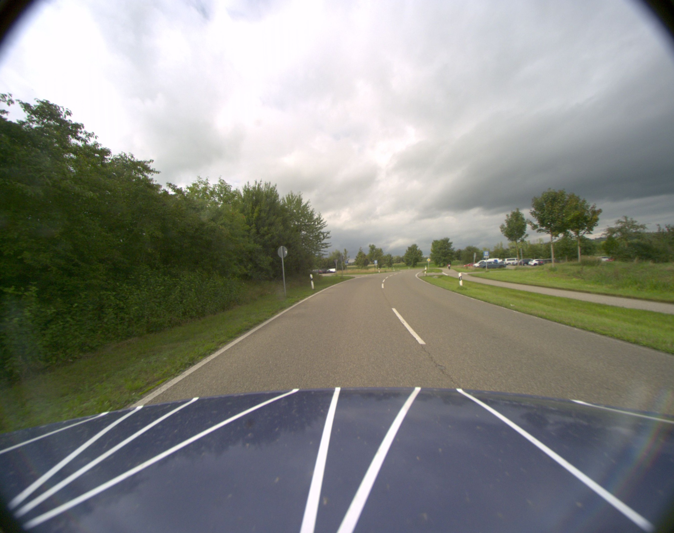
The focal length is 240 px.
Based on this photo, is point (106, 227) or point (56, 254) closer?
point (56, 254)

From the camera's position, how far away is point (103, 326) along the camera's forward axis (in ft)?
18.6

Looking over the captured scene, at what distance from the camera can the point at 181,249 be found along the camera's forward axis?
9418 mm

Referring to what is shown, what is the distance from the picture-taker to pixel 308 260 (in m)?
24.4

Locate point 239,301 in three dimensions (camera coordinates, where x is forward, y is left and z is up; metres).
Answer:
(10.44, 4.38, -1.44)

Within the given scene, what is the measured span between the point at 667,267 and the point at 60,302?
40.2 meters

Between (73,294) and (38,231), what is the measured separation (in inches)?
55.1

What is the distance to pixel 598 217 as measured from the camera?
75.1ft

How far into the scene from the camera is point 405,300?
11130 millimetres

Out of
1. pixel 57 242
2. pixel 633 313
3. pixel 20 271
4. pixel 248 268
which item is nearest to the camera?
pixel 20 271

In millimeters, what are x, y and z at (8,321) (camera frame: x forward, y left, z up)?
(3927, 5475, -868)

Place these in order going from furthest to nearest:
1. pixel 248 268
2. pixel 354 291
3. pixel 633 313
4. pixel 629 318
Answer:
pixel 354 291
pixel 248 268
pixel 633 313
pixel 629 318

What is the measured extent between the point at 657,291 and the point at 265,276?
67.7 ft

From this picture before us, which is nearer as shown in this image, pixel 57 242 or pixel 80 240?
pixel 57 242

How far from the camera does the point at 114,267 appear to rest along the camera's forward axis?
21.5 ft

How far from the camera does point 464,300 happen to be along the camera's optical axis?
10973 mm

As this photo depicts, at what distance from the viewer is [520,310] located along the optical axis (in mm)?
8183

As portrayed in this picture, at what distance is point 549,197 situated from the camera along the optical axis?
66.2ft

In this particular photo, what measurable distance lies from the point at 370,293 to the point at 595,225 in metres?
25.8

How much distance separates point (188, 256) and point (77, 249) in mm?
5491

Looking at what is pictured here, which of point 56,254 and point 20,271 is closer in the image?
point 20,271

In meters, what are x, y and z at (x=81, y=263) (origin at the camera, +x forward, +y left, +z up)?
(5.28, 5.74, 0.13)

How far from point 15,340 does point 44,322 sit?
0.39 metres
